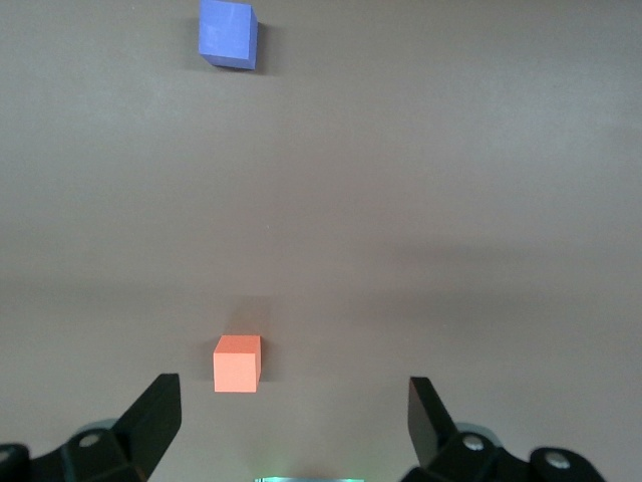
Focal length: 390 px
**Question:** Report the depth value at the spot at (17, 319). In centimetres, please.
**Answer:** Looks like 58.5 centimetres.

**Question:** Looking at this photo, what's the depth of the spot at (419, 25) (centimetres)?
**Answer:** Somewhere near 51.8 centimetres.

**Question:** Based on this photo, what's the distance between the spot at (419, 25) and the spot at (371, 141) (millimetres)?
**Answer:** About 163 millimetres apart.

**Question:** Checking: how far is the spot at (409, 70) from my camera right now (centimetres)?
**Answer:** Roughly 53.0 centimetres from the viewpoint.

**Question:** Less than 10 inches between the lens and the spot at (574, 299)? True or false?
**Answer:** false

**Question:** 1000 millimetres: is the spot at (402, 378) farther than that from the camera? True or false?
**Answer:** false

